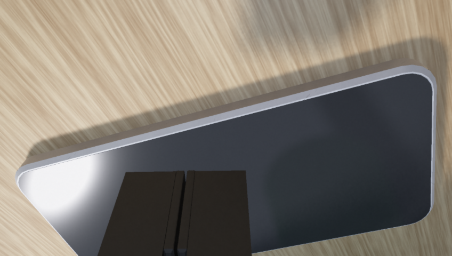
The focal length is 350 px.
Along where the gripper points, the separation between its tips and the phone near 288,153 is 3.0 centimeters.
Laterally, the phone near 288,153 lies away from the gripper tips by 3.0 centimeters to the right.
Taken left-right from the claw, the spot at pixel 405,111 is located 6.4 centimeters to the right.
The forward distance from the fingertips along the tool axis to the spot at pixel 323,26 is 3.9 centimeters.
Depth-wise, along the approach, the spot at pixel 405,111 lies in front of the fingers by 3.0 centimeters.
